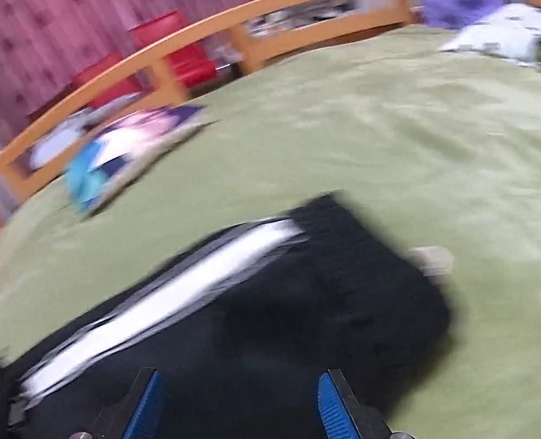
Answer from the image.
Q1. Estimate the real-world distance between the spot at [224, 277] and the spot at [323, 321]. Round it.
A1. 9 cm

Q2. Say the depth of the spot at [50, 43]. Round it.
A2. 175 cm

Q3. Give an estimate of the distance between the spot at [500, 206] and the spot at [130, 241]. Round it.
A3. 46 cm

